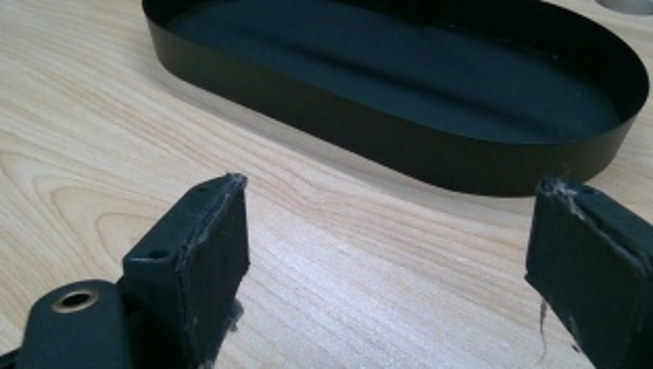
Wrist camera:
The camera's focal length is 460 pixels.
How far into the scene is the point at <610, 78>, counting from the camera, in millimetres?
241 mm.

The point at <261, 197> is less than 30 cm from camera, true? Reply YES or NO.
YES.

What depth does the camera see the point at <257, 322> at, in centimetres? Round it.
15 cm.

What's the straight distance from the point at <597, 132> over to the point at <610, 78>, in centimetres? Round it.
4 cm.

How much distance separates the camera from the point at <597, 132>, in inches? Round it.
9 in.

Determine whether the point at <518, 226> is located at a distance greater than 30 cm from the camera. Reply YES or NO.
NO.

